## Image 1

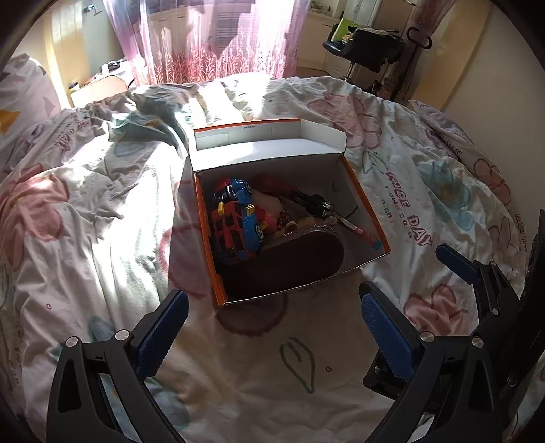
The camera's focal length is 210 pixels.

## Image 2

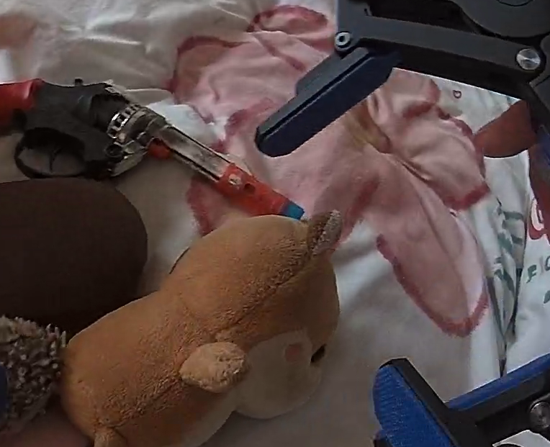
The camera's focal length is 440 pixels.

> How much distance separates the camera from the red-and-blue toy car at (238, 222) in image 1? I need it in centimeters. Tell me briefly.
Close to 23.3 centimetres.
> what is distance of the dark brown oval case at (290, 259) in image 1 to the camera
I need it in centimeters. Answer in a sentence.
The dark brown oval case at (290, 259) in image 1 sits about 23.1 centimetres away.
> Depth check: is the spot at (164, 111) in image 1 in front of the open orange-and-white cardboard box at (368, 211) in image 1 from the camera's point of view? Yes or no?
No.
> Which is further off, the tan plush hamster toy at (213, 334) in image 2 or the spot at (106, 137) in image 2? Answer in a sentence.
The more distant is the spot at (106, 137) in image 2.
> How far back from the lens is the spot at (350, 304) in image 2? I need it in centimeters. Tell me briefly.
20.7 centimetres, roughly.
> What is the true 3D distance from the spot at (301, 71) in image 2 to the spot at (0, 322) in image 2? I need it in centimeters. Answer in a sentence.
They're about 23.5 centimetres apart.
